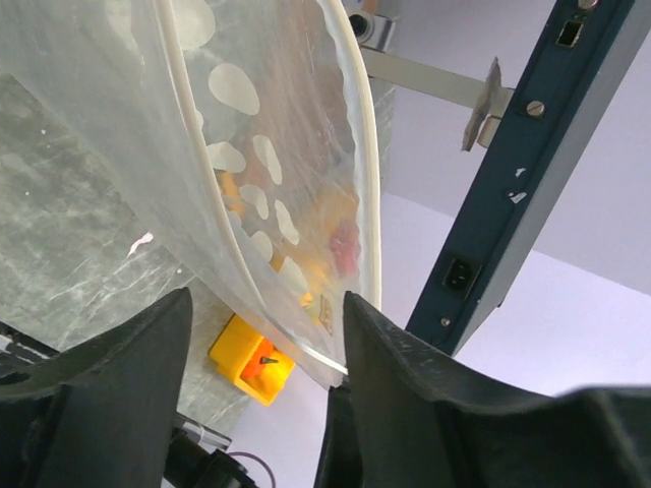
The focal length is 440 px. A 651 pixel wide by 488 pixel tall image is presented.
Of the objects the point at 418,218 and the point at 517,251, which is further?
the point at 418,218

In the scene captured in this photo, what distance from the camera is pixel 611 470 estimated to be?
1.35 inches

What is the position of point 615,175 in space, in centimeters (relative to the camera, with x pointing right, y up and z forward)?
(49.0, 11.6, 78.8)

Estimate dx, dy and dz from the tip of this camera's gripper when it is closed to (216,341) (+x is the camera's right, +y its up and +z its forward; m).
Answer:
(-0.143, -0.126, 0.493)

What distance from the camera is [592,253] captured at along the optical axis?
958mm

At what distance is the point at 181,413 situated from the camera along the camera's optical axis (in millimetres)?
639

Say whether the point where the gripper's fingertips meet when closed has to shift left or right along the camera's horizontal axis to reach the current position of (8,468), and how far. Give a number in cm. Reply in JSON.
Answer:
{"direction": "left", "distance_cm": 2.0}

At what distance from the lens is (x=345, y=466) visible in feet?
0.76

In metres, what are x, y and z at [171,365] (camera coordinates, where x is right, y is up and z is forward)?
(-0.043, -0.034, 0.119)

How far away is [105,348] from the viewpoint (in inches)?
3.45

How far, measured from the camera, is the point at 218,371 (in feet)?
2.28

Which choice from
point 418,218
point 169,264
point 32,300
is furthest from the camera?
point 418,218

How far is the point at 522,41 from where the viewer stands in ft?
2.27

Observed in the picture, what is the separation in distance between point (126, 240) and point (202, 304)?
0.632 ft

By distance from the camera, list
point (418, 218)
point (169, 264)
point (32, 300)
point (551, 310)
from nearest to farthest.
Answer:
point (32, 300), point (169, 264), point (551, 310), point (418, 218)

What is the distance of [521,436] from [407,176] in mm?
1065

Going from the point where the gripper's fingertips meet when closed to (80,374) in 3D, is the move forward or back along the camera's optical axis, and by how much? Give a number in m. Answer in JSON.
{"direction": "back", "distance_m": 0.075}

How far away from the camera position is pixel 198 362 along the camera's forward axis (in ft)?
2.04

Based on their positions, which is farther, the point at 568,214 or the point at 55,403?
the point at 568,214

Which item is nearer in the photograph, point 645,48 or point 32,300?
point 32,300

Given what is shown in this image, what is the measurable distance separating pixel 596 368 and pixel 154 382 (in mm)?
1021

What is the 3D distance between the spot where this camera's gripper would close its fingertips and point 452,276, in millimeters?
241

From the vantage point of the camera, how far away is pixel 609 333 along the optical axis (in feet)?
3.11

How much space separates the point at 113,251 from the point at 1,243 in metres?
0.10

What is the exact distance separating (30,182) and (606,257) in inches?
40.36

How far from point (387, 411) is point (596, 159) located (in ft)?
2.77

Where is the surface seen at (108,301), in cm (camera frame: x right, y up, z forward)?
(-20.8, -5.5, 40.1)
